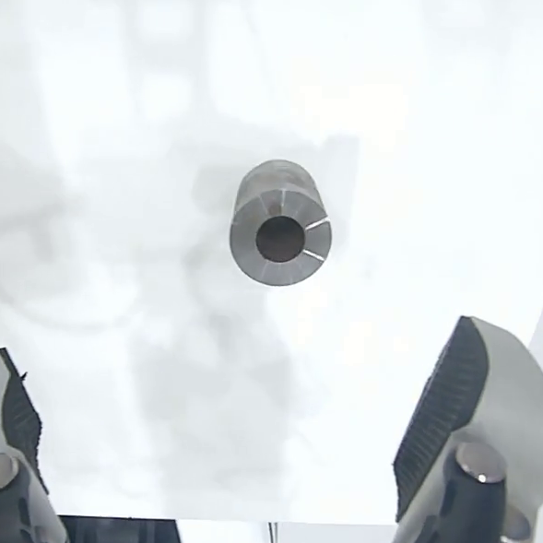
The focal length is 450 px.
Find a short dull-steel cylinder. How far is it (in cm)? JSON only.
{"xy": [282, 236], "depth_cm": 16.8}
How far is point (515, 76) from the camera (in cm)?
18.3
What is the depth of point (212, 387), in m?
0.27
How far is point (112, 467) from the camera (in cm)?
30.7
